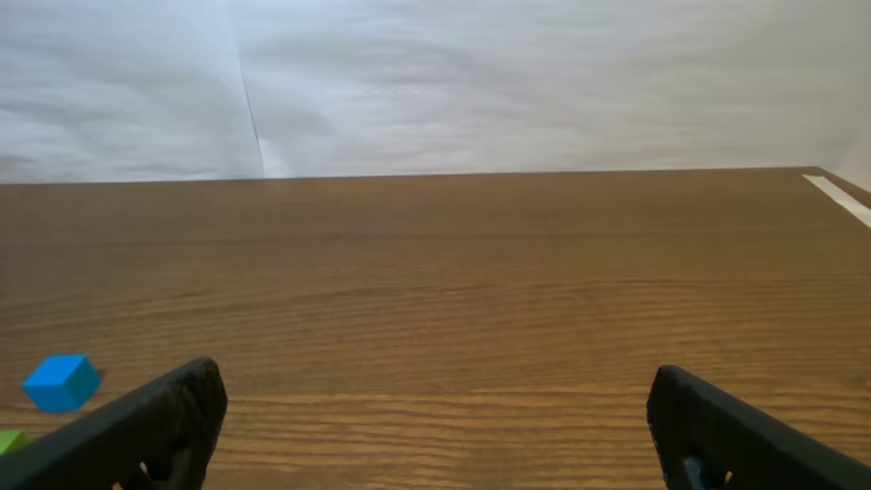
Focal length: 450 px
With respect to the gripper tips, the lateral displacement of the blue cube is 24.8 centimetres left.
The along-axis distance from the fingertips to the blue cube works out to 13.7 centimetres.
